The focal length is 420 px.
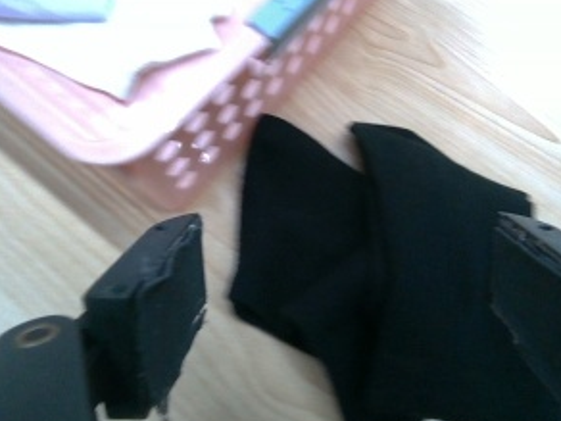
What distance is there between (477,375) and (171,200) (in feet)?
0.509

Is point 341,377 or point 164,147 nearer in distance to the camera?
point 164,147

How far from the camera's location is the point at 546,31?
226 mm

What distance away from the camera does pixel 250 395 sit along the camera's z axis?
0.593 feet

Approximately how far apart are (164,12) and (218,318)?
0.540 ft

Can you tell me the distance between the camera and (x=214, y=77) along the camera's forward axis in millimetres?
128

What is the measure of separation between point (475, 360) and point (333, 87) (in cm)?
15.1

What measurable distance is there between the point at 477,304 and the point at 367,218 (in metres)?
0.064

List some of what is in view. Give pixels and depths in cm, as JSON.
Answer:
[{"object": "black socks", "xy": [402, 302], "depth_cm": 18.8}]

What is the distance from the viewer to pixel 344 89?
0.724 ft

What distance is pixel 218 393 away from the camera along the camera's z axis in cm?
18.2

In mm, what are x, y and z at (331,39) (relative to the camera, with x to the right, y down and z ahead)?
(27, -90, 218)

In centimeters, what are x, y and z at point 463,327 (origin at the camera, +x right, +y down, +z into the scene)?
(8.4, 5.3, 18.3)

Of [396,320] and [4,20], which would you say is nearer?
[396,320]

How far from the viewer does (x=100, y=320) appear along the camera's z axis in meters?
0.067

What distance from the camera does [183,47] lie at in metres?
0.224

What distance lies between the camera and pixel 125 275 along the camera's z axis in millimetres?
73

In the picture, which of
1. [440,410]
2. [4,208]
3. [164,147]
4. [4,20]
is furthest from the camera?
[4,20]
